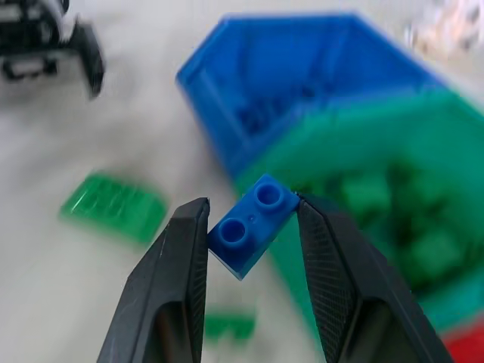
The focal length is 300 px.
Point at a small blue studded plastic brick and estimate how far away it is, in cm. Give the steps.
Location: (252, 221)
Edge pixels: (220, 262), (282, 184)
Size in the image = sqrt((282 - 220)^2 + (262 - 184)^2) = 100 px
True size ≈ 3.1 cm
Distance from the camera = focal length * true size / size in the image = 300 * 3.1 / 100 = 9.3 cm
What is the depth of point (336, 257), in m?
0.066
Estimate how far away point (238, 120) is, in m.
0.210
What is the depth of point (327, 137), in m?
0.177
